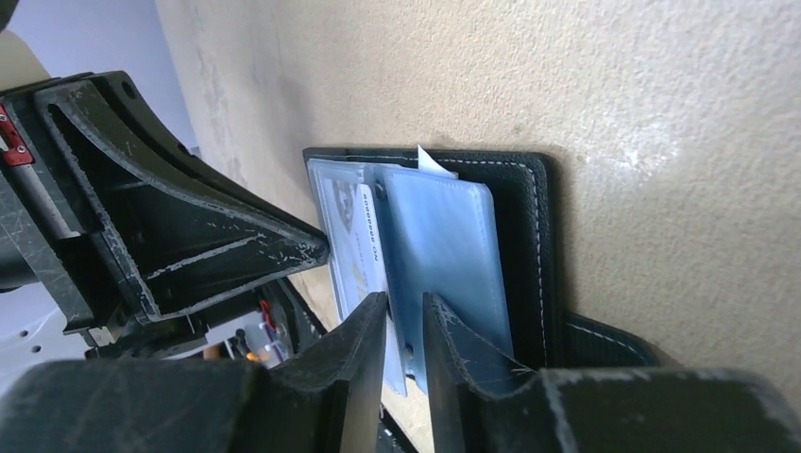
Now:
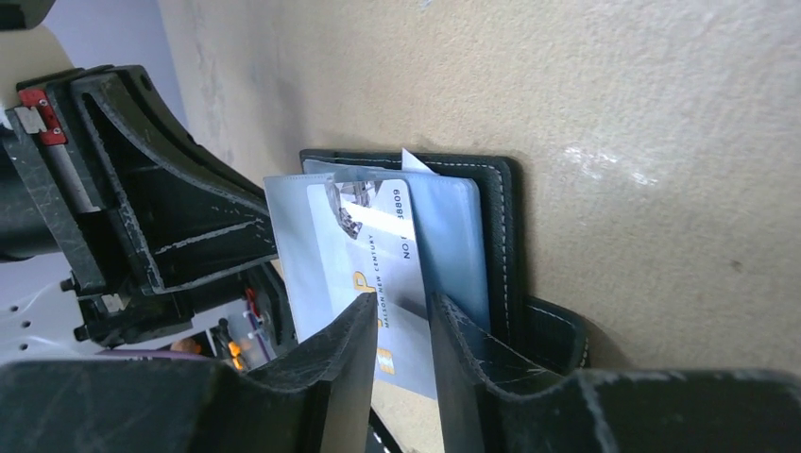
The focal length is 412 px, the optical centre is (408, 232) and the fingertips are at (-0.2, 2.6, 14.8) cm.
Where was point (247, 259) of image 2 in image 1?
[250, 278]
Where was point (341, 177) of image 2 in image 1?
[353, 178]
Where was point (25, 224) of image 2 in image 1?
[0, 254]
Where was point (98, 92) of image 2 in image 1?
[66, 102]
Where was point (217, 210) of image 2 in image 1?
[214, 227]
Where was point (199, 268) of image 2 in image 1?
[199, 291]
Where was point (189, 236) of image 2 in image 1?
[184, 257]
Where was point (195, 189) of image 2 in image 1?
[188, 205]
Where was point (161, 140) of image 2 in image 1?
[147, 152]
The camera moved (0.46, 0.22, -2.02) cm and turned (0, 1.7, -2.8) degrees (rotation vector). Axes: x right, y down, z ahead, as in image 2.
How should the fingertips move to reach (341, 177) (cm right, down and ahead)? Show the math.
Same point in image 1: (353, 178)
Lens distortion: small
With the camera's turn undone = (353, 178) rotated by (0, -1.7, 2.8) degrees = (343, 175)
Parallax in x = 343 - 341 = 2 px, too small to triangulate
Depth ≈ 16.2 cm
Right of the camera = (x - centre x) · depth / focal length = (341 - 408) · 16.2 / 412 = -2.6 cm
Down from the camera = (y - centre y) · depth / focal length = (177 - 232) · 16.2 / 412 = -2.2 cm
Offset = (right, down, depth) - fingertips = (-2.6, -2.2, 16.2) - (-0.2, 2.6, 14.8) = (-2.4, -4.8, 1.4) cm
Would the fingertips close on that exact spot? no
